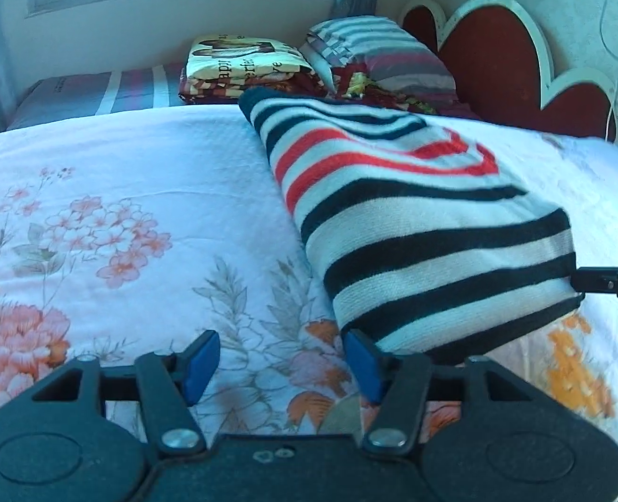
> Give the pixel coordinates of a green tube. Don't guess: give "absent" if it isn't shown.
absent
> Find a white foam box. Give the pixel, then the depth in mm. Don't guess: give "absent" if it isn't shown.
absent
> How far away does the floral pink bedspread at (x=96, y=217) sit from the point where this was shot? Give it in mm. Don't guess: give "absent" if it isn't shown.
212 millimeters
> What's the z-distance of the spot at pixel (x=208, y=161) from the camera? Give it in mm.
285 millimeters
